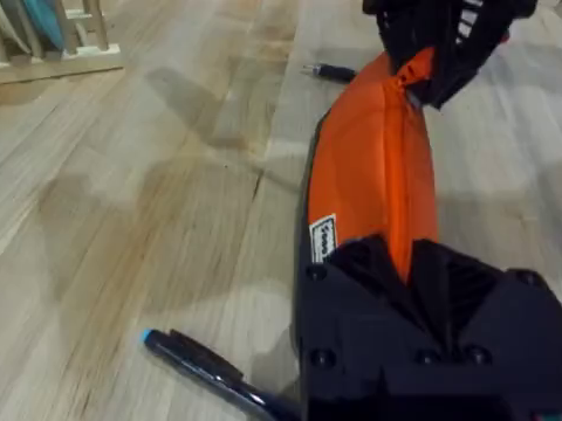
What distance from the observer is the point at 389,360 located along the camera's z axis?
10.2 cm

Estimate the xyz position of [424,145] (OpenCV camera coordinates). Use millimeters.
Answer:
(85, -38, 251)

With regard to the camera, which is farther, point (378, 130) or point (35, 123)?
point (35, 123)

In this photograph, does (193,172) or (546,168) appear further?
(546,168)

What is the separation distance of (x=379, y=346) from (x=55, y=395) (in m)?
0.182

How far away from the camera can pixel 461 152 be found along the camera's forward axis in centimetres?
37.9

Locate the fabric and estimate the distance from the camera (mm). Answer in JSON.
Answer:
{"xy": [375, 176], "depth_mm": 216}

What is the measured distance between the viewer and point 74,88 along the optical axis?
0.362 m

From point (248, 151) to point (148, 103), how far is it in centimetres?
9.8

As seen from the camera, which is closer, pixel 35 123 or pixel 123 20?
pixel 35 123

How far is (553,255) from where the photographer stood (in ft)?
1.033

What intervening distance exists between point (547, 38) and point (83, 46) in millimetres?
561

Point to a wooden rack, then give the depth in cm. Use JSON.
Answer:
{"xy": [25, 47], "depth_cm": 34.3}

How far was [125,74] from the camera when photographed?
1.260ft

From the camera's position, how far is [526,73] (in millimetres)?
489

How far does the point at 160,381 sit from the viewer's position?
223 mm

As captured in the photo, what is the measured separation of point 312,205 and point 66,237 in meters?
0.155

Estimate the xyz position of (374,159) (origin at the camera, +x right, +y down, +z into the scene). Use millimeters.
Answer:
(48, -26, 220)

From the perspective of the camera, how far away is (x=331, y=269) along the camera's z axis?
0.458 feet
